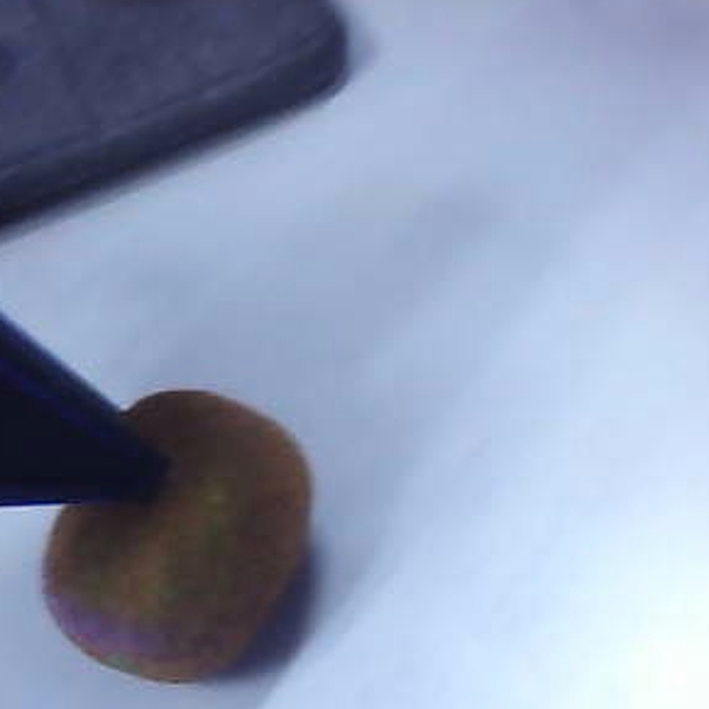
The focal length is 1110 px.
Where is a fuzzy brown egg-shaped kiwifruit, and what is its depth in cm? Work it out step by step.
Pixel: (165, 585)
Endpoints: (101, 660), (264, 415)
Apparent span = √((264 − 101)² + (660 − 415)²) = 294 px
True span ≈ 6.8 cm
Distance from the camera = focal length × true span ÷ apparent span = 1110 × 6.8 ÷ 294 = 25.7 cm
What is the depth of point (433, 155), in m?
0.385
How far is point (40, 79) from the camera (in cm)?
41.4
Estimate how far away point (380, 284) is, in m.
0.352
